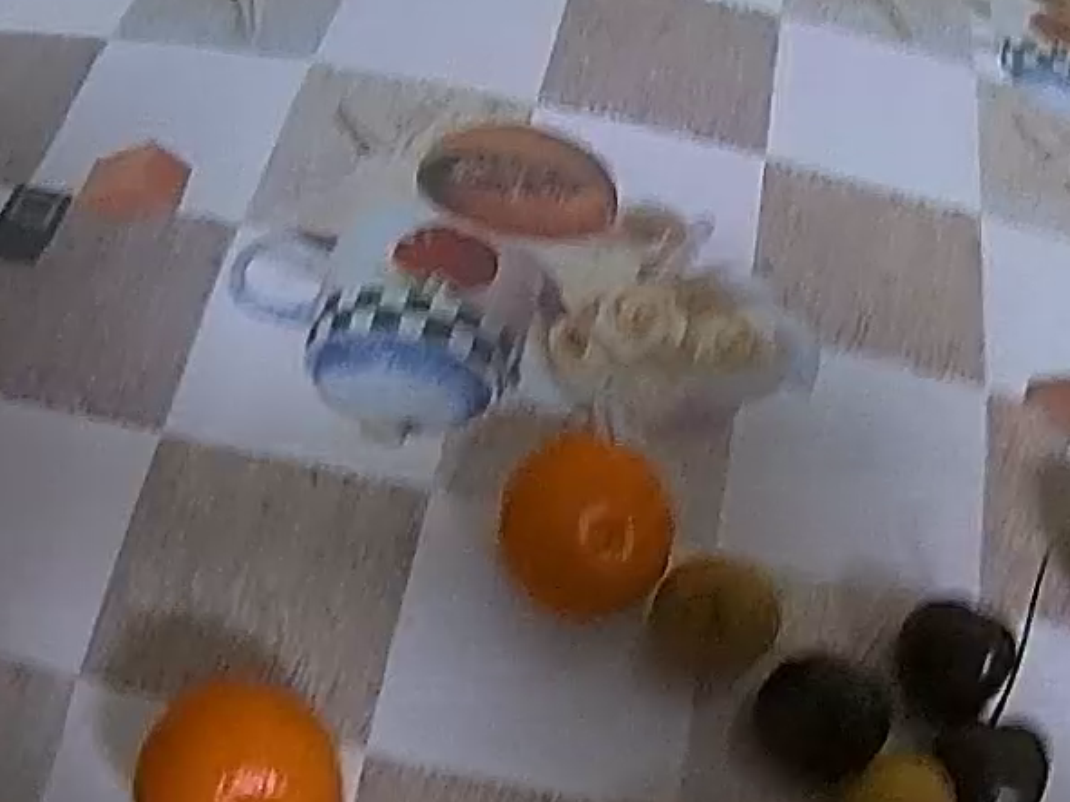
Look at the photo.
- which is bigger, the dark fruit seen at (821,714) or the orange seen at (238,779), in real life?
= orange
- Find the orange seen at (238,779) in the image. Is the dark fruit seen at (821,714) to the right or left of it?
= right
